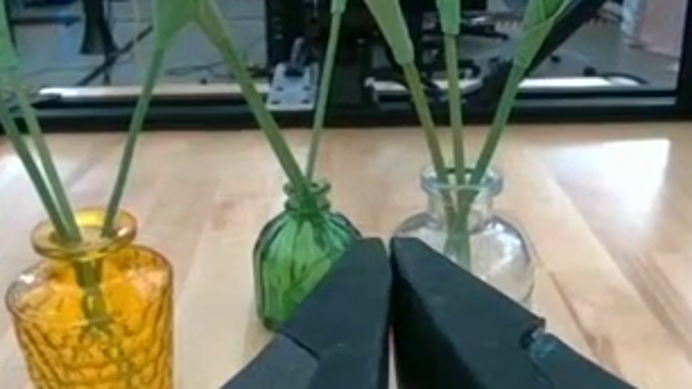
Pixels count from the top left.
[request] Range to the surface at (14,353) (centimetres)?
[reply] Roughly 41.0 centimetres from the viewpoint.
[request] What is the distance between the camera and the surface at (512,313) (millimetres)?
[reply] I'd estimate 80 millimetres.
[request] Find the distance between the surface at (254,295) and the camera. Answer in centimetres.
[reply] Close to 46.6 centimetres.
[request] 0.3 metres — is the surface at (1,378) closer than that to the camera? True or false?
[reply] false
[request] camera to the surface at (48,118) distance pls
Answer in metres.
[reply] It's roughly 0.766 metres from the lens.
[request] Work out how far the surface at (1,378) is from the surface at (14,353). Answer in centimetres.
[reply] Around 2.1 centimetres, point to point.
